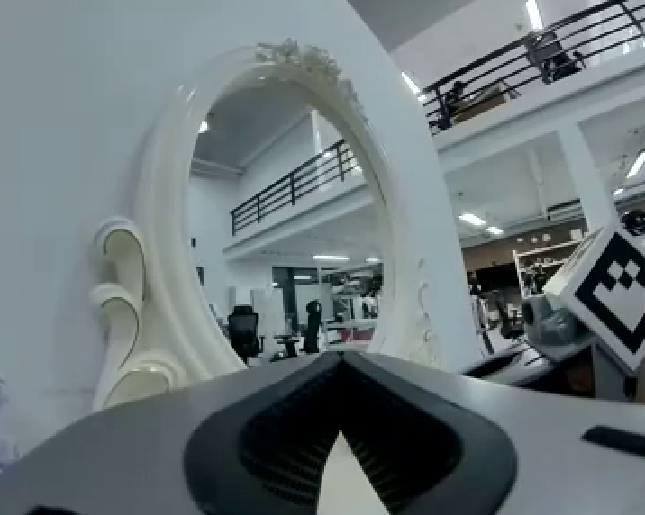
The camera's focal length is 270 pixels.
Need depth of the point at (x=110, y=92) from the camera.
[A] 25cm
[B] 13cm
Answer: A
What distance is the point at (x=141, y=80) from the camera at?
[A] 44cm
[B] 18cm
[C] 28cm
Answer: C
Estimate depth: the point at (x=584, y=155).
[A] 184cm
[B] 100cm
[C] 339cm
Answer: A
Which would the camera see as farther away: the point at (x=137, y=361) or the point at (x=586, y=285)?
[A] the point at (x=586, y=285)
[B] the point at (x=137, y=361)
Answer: B
